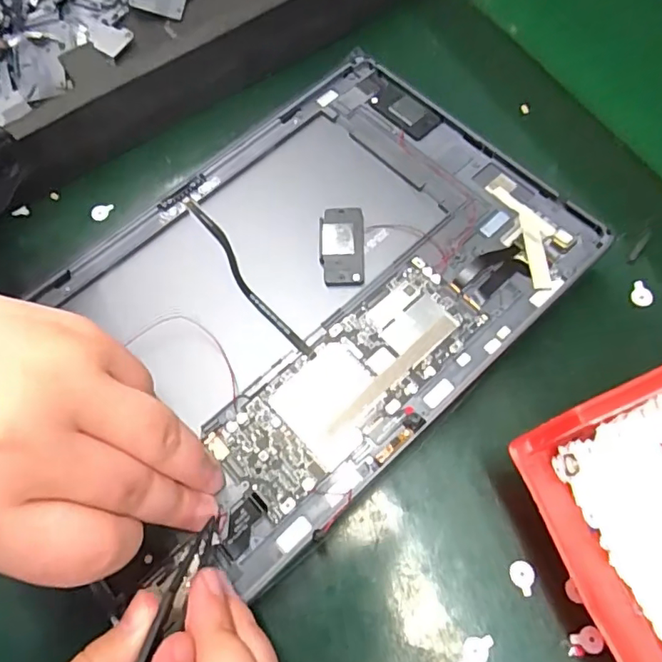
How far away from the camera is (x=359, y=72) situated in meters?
0.292

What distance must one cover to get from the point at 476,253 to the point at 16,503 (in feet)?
0.658

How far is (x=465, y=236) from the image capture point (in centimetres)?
25.1

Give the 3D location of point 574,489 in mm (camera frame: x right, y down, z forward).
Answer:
(100, 65, 219)

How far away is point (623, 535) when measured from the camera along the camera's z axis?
214 mm

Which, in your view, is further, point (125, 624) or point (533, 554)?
point (533, 554)

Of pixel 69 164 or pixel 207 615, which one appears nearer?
pixel 207 615

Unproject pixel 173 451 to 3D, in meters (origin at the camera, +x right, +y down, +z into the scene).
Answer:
(-0.052, 0.040, 0.178)

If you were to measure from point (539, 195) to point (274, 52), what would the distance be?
0.182 metres

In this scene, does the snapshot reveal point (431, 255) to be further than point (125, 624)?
Yes

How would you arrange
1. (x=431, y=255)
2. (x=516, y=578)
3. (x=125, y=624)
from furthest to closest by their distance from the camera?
(x=431, y=255) > (x=516, y=578) > (x=125, y=624)

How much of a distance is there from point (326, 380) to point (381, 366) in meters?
0.024

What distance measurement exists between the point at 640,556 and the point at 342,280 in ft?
0.541

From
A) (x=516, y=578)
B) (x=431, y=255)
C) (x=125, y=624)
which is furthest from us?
(x=431, y=255)

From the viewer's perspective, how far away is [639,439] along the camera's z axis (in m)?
0.229

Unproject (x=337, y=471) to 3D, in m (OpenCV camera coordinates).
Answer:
(0.002, 0.056, 0.213)

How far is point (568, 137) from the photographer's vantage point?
290mm

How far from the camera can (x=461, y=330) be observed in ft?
0.763

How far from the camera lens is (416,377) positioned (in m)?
0.226

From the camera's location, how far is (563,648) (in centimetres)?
20.7

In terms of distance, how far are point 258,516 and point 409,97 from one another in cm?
21.9

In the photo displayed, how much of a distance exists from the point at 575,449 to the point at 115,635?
0.185 metres

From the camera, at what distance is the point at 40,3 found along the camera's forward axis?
0.316 meters
